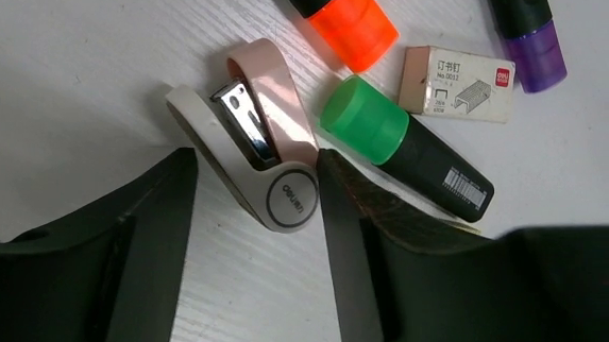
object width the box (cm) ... 2.9
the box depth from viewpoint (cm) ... 18.1
